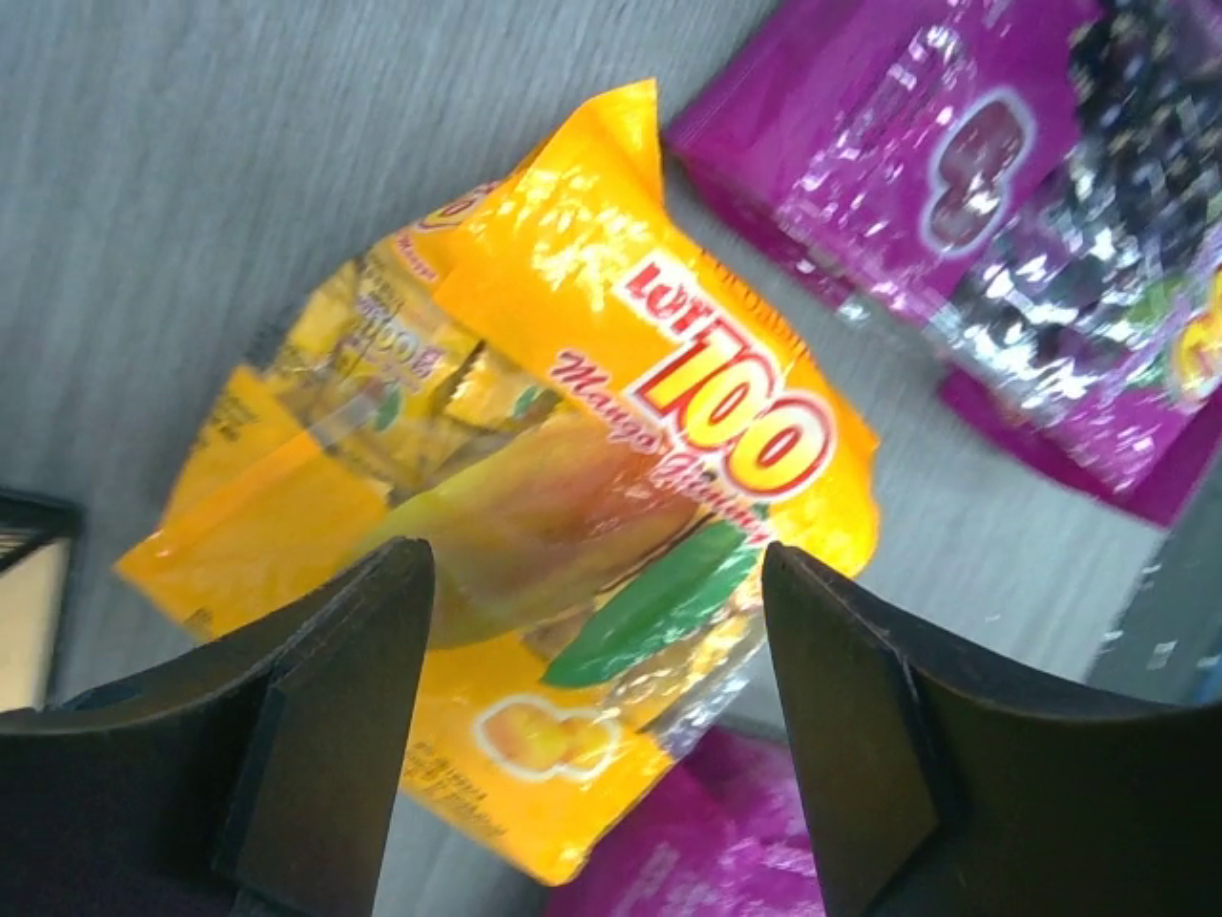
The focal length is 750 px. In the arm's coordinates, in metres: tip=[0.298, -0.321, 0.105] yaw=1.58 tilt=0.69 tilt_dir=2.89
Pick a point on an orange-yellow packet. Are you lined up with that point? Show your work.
Orange-yellow packet: at (535, 516)
Where the gripper would land if lowered straight down: (574, 518)
Error right in the picture ≈ -0.009 m
Error up in the picture ≈ 0.000 m
Picture right, in the arm's axes = (cos(yaw), sin(yaw)) = (cos(1.58), sin(1.58)) = (-0.009, 1.000)
Picture up, in the arm's axes = (-sin(yaw), cos(yaw)) = (-1.000, -0.009)
Move = error right * picture right + error up * picture up = -0.009 * (-0.009, 1.000) + 0.000 * (-1.000, -0.009) = (0.000, -0.009) m
Target = tip + move = (0.298, -0.321) + (0.000, -0.009) = (0.298, -0.330) m
Distance to move = sqrt(0.000^2 + (-0.009)^2) = 0.009 m
Lined up (within 0.02 m)? 0.009 < 0.02, so yes
